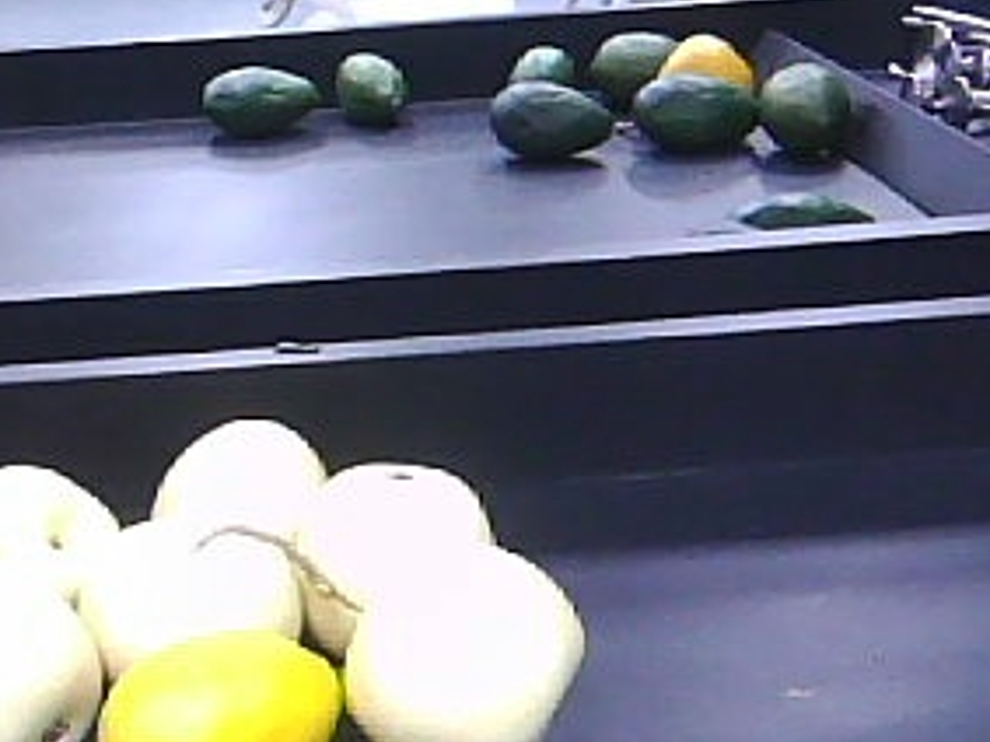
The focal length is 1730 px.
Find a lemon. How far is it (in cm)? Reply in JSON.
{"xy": [222, 719], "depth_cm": 57.8}
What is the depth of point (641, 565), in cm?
76.2
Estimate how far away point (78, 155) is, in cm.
150.2
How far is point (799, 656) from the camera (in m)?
0.681
